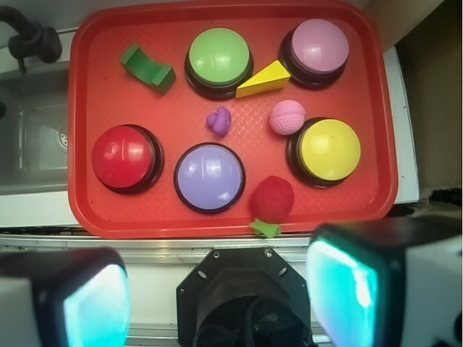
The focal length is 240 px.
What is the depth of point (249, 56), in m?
0.283
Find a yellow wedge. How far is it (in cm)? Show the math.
Position in the image: (264, 80)
Edge pixels: (247, 96), (285, 69)
Apparent span = sqrt((285 - 247)^2 + (96 - 69)^2) = 47 px
Physical span ≈ 5.4 cm
Depth = focal length * physical span / apparent span = 240 * 5.4 / 47 = 27.6 cm
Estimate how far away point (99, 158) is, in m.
0.270
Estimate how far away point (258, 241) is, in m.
0.288
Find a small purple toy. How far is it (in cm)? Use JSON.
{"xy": [218, 120], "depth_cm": 27.5}
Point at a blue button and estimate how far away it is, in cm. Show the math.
Position in the image: (208, 176)
Edge pixels: (174, 178), (243, 178)
Apparent span = 243 - 174 = 69 px
Physical span ≈ 7.8 cm
Depth = focal length * physical span / apparent span = 240 * 7.8 / 69 = 27.1 cm
